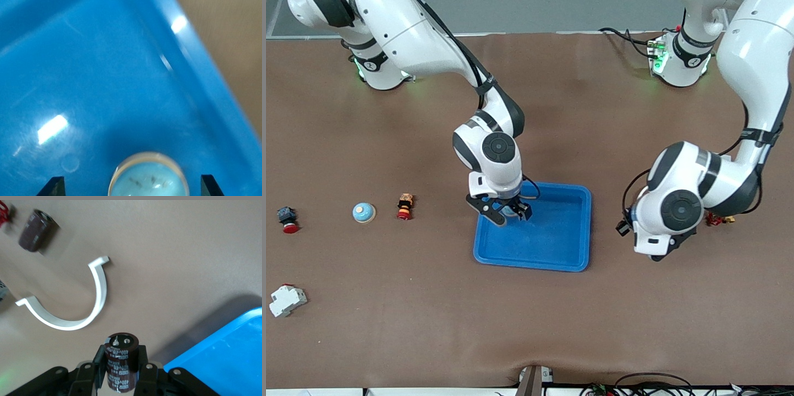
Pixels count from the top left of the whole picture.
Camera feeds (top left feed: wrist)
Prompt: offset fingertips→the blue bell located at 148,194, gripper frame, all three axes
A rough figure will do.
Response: right by 1 cm / down by 1 cm / back by 1 cm

